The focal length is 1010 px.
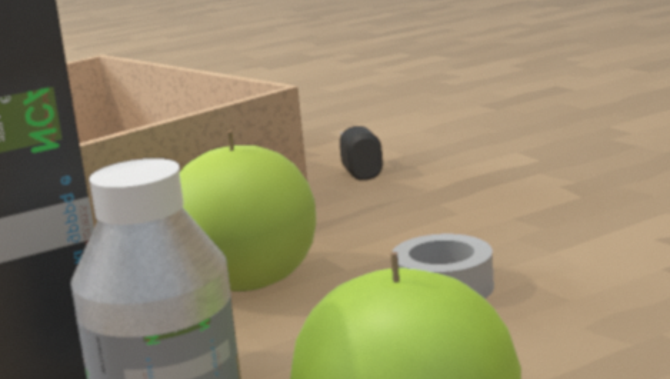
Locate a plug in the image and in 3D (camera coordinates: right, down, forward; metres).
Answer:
(360, 153), at (0.017, -0.024, 0.676)

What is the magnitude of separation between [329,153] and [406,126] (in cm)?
8.4

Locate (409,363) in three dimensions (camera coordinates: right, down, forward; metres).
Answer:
(0.023, 0.054, 0.317)

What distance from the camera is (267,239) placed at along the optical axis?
491 mm

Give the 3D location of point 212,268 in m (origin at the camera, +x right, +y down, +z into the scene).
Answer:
(-0.041, 0.026, 0.336)

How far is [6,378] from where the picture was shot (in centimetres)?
39.7

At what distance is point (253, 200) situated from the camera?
48.8cm

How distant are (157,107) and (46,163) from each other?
0.388 meters

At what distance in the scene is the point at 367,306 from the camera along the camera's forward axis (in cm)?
33.2

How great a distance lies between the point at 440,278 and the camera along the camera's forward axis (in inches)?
13.72

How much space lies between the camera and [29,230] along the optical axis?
38.8 cm

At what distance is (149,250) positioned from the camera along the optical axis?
1.066 ft

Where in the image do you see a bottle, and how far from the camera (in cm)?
[159,341], 32.6 cm

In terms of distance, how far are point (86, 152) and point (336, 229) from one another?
6.06 inches

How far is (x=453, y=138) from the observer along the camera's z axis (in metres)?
0.765
